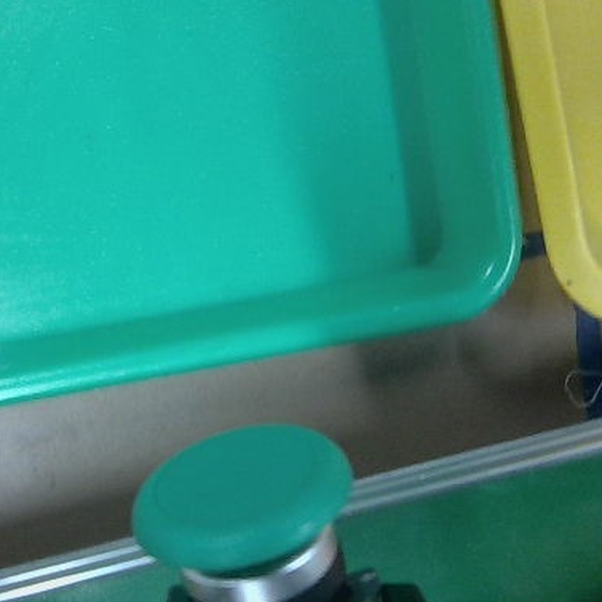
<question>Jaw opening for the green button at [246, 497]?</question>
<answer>4.1 centimetres.</answer>
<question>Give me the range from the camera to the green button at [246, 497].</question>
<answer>13.4 centimetres.</answer>
